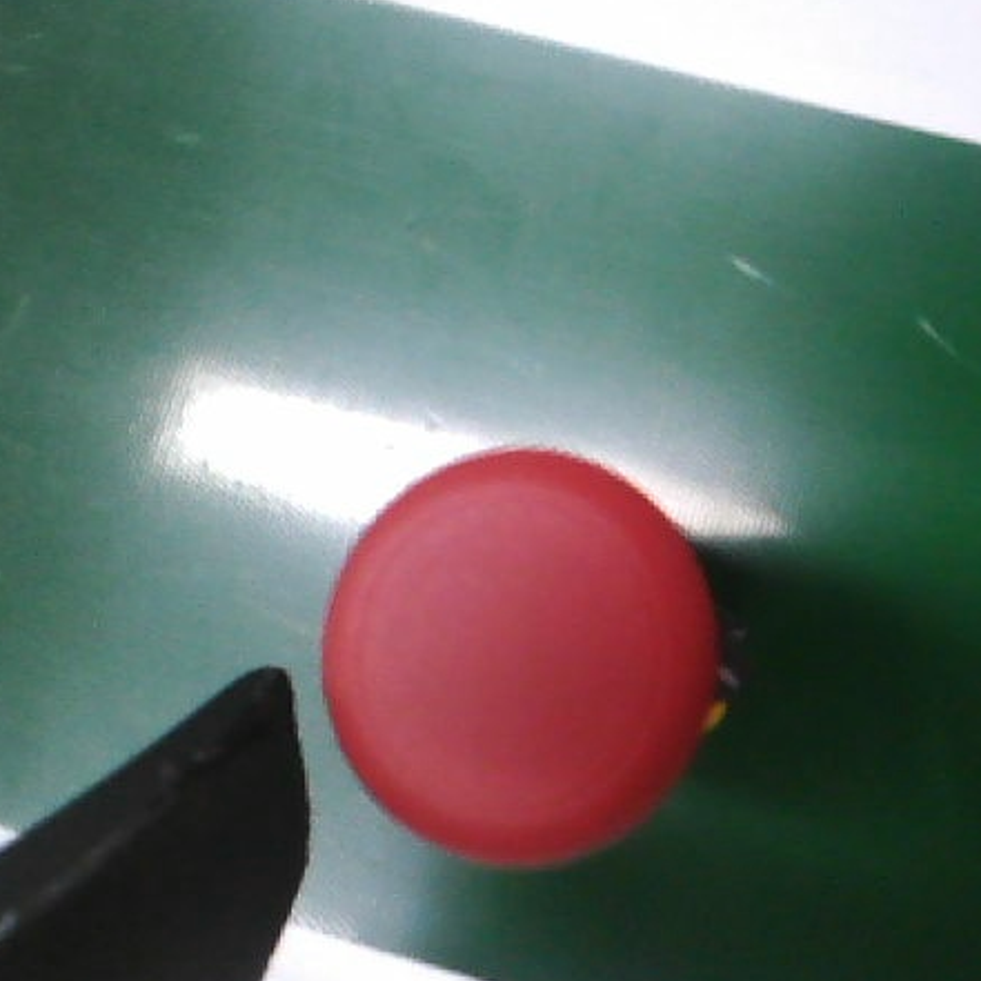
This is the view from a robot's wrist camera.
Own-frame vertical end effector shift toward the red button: Up.
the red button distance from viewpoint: 3.6 inches.
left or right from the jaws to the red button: Left.
